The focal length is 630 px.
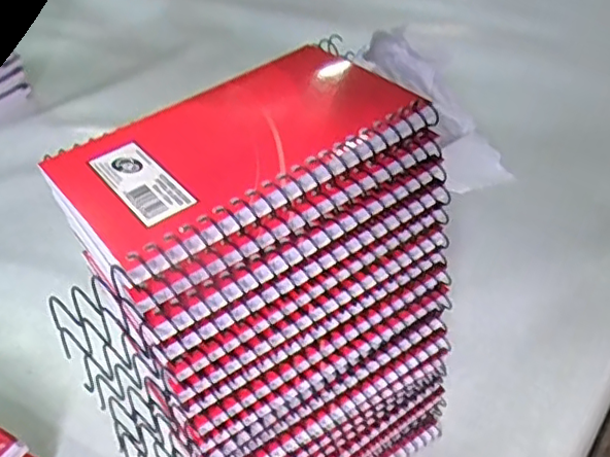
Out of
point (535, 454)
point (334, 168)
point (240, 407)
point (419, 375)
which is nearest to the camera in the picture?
point (334, 168)

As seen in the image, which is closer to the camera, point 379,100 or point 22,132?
point 379,100

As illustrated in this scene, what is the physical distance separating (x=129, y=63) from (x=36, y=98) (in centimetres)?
12.1

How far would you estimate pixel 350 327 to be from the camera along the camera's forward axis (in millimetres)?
265

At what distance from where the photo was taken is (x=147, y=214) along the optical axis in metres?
0.209

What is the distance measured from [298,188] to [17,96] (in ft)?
2.171

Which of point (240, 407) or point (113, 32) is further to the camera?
point (113, 32)

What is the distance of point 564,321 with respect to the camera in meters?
0.440

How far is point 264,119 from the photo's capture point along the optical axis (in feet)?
0.799

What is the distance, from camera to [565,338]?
42.6 centimetres

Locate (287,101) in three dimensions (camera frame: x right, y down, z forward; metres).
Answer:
(-0.007, -0.051, 0.250)

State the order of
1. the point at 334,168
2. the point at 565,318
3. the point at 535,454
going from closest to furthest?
the point at 334,168 < the point at 535,454 < the point at 565,318

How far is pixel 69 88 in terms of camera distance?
0.769 meters

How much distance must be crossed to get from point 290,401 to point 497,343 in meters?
0.206

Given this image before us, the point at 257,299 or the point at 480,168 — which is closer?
the point at 257,299

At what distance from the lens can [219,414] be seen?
24.4cm

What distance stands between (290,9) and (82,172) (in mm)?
675

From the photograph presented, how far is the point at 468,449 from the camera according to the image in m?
0.368

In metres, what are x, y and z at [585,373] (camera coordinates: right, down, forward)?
(0.180, 0.093, 0.404)

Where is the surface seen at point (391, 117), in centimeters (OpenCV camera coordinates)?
(3.2, -4.1, 23.4)

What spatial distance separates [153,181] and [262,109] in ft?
0.180

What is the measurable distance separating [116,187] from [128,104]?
52.8 centimetres

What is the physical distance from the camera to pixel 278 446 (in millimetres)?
279
